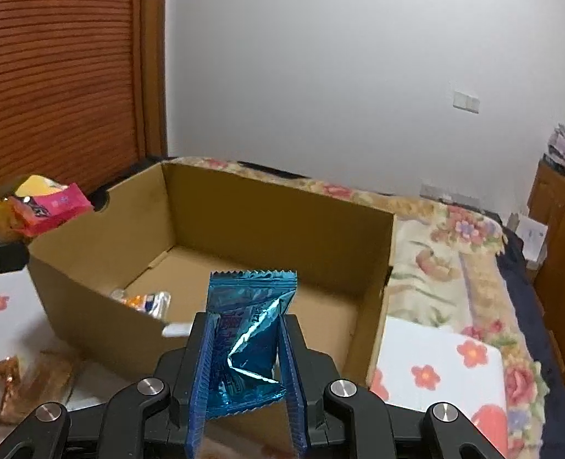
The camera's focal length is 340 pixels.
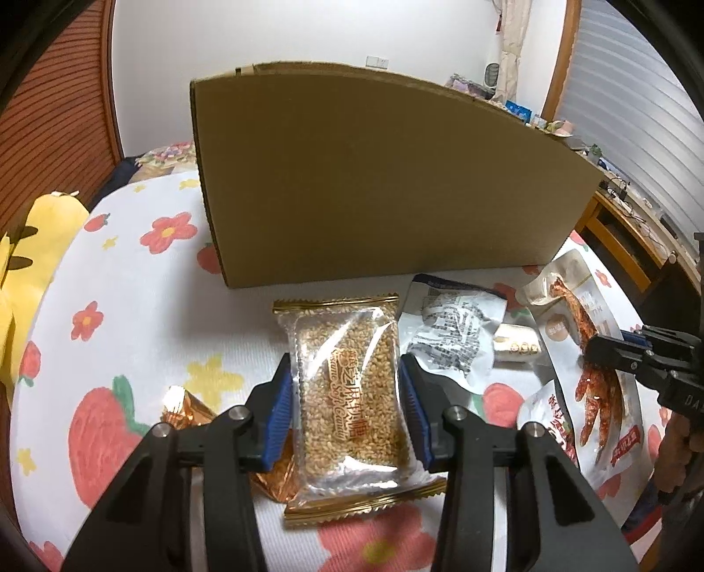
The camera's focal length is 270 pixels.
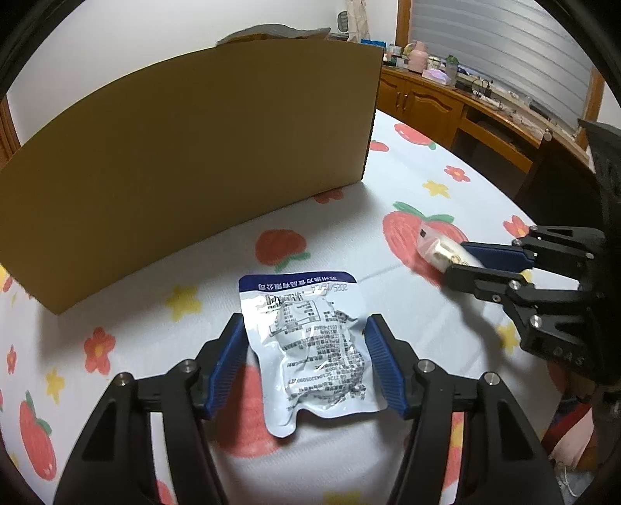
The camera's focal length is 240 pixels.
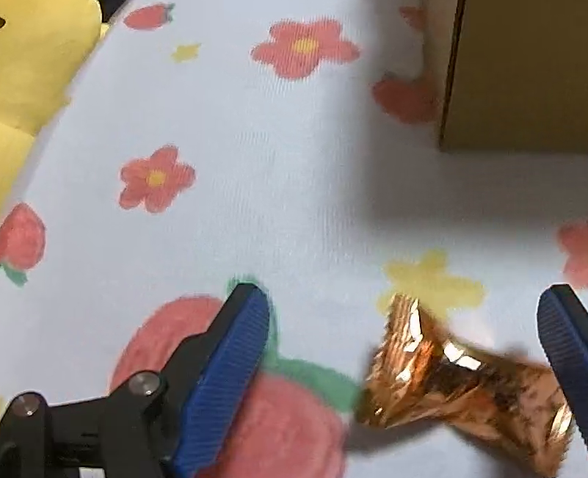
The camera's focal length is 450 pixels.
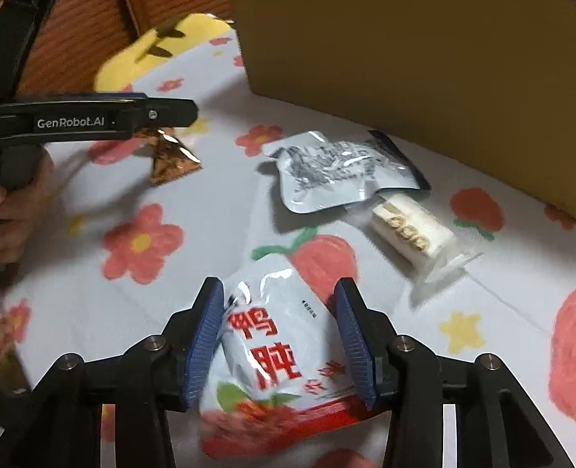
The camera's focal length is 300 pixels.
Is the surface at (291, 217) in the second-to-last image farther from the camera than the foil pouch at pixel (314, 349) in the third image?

Yep.

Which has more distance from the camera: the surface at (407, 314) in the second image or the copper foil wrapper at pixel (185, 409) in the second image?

The surface at (407, 314) in the second image.

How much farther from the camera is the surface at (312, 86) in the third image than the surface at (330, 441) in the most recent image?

0.022 m.

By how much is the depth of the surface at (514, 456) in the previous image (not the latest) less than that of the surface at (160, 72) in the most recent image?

0.217 m.

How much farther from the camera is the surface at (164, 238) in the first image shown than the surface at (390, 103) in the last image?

0.277 m.

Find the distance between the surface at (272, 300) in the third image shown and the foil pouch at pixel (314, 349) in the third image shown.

0.034 m.

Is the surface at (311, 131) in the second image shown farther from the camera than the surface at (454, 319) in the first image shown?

Nope.

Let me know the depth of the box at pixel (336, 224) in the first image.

0.381 m.

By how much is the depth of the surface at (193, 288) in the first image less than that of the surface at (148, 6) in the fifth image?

0.162 m.

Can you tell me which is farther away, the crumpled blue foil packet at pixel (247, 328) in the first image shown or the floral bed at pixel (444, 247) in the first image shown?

The floral bed.

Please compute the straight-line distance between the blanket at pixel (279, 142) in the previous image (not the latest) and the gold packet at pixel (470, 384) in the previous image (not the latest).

0.119 m.

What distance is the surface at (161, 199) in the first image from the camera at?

0.431 m.

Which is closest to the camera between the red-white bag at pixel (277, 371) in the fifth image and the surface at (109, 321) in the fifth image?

The red-white bag at pixel (277, 371) in the fifth image.

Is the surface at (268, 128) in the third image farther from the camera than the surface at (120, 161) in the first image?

Nope.

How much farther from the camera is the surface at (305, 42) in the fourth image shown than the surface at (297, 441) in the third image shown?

0.128 m.

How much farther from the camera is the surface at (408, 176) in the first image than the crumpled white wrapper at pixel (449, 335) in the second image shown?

1.872 m.

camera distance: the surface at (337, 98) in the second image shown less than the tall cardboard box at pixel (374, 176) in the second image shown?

Yep.

